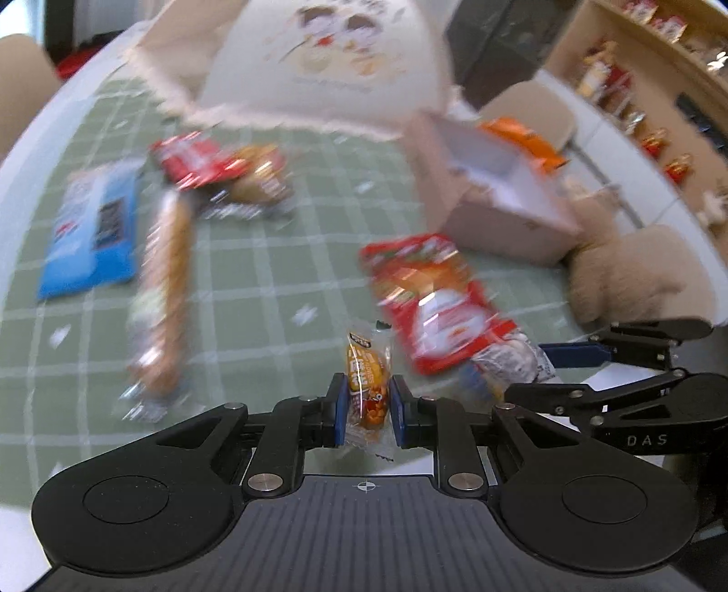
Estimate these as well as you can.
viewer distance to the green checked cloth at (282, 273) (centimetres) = 26.2
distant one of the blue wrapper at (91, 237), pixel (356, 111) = pixel (356, 111)
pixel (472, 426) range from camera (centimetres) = 8.6
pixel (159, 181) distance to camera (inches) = 10.7
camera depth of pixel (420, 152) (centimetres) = 38.3
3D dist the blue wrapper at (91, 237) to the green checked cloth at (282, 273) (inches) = 6.5
